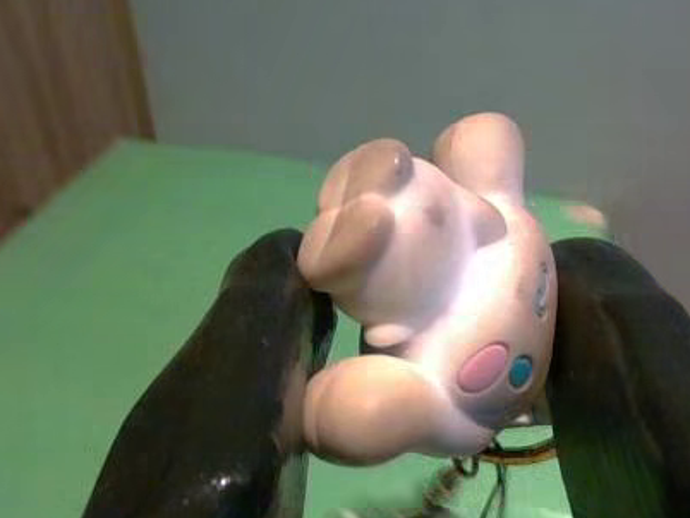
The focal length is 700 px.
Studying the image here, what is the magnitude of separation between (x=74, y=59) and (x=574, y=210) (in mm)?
574

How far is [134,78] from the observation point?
0.707 meters

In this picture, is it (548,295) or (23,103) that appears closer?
(548,295)

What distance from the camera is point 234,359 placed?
68mm

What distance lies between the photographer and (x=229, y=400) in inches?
2.50

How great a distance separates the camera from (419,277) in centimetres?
7.6

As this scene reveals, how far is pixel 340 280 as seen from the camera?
0.077 meters

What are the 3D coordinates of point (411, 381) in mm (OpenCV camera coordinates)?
(7, 13, 73)

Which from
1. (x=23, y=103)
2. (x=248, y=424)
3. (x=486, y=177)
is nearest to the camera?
(x=248, y=424)

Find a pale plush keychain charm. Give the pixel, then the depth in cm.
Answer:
(429, 294), 7.6 cm

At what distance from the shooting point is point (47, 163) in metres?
0.923

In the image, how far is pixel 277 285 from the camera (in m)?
0.079

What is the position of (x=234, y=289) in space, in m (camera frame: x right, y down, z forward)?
(-0.012, 0.003, 0.078)

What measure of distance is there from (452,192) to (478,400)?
0.075 ft

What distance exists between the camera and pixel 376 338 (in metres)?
0.076
